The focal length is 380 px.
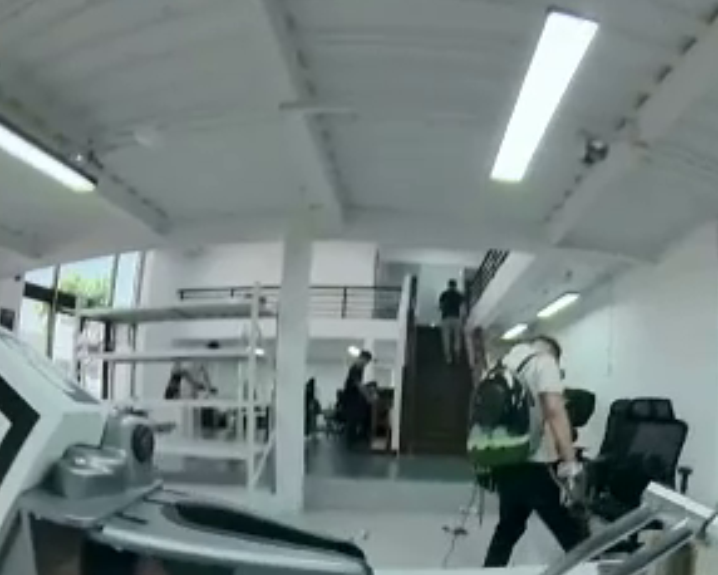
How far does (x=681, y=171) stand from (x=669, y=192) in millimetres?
310

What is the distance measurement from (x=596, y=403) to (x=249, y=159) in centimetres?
449.0

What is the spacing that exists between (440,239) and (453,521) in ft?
8.588

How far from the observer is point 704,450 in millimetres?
2088

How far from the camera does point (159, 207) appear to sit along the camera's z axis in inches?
157.59

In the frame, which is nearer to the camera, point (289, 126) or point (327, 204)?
point (289, 126)

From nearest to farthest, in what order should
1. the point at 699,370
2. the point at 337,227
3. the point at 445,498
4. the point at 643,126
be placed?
the point at 643,126, the point at 699,370, the point at 445,498, the point at 337,227

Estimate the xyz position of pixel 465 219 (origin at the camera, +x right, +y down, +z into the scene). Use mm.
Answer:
(993, -683, 3708)

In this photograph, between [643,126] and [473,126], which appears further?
[473,126]

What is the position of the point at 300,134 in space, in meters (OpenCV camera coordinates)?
(-0.397, -1.002, 2.642)

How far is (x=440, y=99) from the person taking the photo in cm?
240.0

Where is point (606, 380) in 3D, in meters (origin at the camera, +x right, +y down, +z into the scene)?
(2.949, 0.967, 3.868)

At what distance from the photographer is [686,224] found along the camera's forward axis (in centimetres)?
287.9

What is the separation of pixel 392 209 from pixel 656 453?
10.172 ft

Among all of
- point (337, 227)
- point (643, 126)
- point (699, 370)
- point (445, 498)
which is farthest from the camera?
point (337, 227)

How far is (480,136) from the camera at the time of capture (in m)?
2.663

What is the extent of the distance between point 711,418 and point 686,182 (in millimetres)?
1939

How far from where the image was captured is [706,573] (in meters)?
1.258

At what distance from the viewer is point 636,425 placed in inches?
81.87

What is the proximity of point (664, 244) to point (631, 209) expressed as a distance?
2.558 feet

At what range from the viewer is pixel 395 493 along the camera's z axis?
3.350 metres

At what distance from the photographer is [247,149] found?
10.187ft

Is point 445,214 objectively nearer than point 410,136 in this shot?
No
